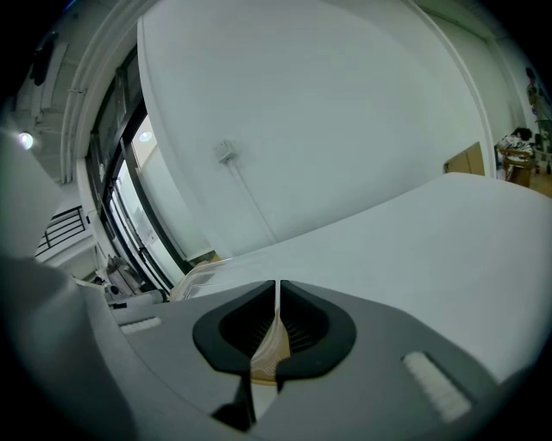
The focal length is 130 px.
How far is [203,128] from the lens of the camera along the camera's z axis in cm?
53.4

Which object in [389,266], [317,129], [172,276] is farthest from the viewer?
[172,276]

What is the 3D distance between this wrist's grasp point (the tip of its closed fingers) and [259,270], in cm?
40.7

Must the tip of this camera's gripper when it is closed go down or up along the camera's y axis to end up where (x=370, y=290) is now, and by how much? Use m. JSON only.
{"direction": "down", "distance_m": 0.088}

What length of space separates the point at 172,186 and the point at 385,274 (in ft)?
5.10

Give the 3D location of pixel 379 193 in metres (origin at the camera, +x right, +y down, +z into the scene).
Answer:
(0.478, -0.115, 0.508)

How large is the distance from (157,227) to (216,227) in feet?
3.64

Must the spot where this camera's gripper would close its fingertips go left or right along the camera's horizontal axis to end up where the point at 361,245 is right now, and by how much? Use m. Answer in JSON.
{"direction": "right", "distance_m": 0.238}

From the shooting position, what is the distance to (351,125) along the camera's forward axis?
441mm

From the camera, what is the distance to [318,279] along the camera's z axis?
11.83 inches

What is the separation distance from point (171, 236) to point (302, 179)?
1544mm

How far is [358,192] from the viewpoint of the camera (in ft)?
1.72

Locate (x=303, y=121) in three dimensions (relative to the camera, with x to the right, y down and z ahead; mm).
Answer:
(110, -411, 470)

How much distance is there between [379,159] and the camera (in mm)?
464

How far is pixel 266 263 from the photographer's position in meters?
0.50

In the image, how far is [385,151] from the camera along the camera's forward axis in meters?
0.45

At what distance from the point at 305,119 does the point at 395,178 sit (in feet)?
1.62

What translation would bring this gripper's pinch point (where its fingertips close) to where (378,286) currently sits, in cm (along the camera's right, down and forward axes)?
(20.2, 8.0, 9.0)

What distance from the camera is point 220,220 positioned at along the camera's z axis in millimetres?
679

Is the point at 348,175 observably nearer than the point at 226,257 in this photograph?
Yes

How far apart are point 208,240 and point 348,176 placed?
0.82m

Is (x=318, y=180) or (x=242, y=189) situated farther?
(x=242, y=189)

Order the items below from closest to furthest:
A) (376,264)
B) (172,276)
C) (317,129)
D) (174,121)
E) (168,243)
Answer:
(376,264), (317,129), (174,121), (168,243), (172,276)

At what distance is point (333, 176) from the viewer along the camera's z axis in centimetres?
52.4

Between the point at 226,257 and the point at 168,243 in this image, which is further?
the point at 168,243

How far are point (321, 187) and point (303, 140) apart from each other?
216 millimetres

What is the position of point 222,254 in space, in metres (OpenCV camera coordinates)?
(-0.330, 0.224, 0.743)
